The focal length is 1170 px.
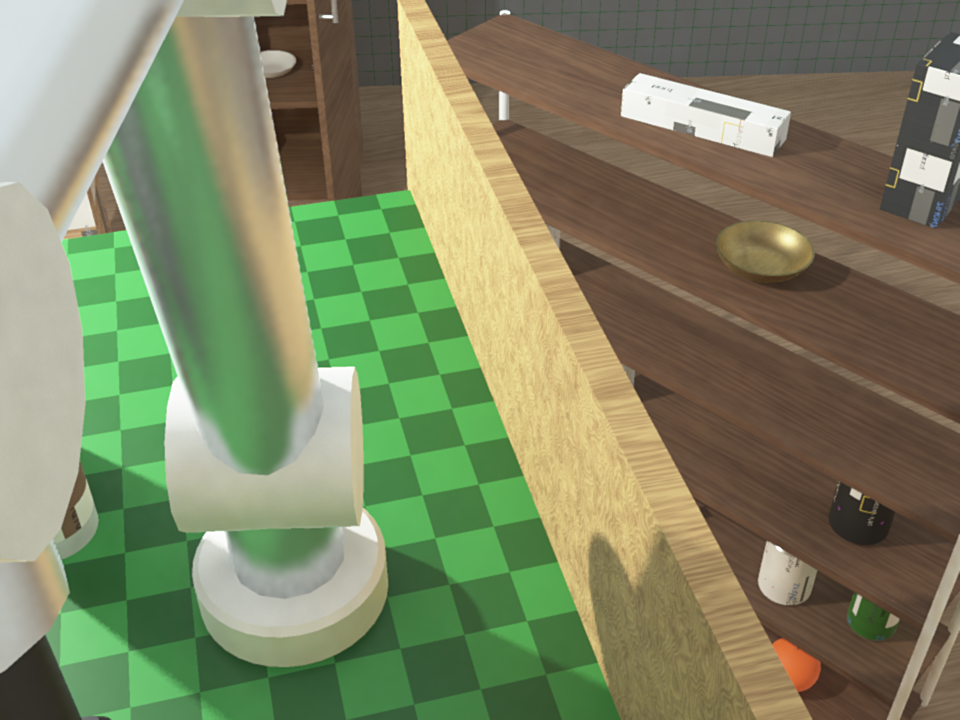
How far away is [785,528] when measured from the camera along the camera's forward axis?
1.527m

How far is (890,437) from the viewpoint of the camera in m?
1.425

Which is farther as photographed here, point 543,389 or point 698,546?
point 543,389

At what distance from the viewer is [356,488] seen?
23.63 inches

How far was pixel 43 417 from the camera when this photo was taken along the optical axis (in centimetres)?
26.8

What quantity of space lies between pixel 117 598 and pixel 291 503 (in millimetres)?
175

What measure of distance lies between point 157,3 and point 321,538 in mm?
364

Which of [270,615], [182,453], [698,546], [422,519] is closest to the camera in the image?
[698,546]

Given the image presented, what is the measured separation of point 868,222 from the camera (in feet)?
3.958

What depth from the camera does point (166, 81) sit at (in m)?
0.376

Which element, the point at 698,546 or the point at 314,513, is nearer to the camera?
the point at 698,546

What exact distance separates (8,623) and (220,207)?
19.8 centimetres

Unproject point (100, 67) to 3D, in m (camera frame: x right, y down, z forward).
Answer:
(-0.097, -0.074, 0.297)

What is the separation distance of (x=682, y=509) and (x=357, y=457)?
0.185 meters

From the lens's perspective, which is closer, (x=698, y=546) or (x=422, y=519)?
(x=698, y=546)

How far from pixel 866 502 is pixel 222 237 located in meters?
1.184

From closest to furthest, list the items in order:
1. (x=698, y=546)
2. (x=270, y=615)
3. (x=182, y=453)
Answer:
1. (x=698, y=546)
2. (x=182, y=453)
3. (x=270, y=615)

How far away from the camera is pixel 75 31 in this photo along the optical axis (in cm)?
29.0

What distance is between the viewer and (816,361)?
90.33 inches

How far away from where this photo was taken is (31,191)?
0.274 metres

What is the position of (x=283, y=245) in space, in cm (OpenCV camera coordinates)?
(-7.9, -4.6, 47.1)

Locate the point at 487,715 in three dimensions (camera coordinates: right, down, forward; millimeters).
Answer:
(4, 191, 626)

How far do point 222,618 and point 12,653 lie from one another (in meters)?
0.375
